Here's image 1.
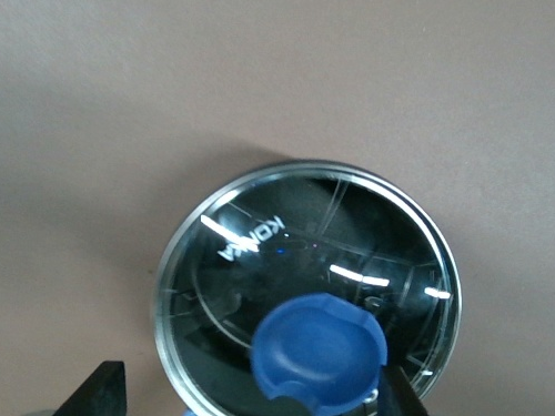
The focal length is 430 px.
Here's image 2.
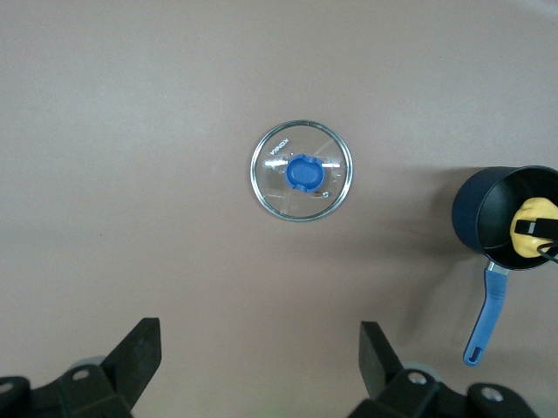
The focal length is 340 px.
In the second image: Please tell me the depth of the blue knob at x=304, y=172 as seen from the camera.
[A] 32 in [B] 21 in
B
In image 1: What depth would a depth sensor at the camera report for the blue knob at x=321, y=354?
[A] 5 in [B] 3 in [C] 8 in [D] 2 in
C
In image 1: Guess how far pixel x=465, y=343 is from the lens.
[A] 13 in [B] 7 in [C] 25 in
A
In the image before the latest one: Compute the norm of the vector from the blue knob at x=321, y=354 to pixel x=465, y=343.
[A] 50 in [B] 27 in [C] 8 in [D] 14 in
C
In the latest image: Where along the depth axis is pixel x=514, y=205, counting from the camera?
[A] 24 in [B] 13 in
A
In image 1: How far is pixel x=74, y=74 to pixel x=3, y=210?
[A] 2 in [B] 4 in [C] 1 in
B
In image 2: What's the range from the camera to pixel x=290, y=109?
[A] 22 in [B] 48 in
A
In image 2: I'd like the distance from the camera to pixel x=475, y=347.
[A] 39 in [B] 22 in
B
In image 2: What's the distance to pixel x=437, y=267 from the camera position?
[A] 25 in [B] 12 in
A
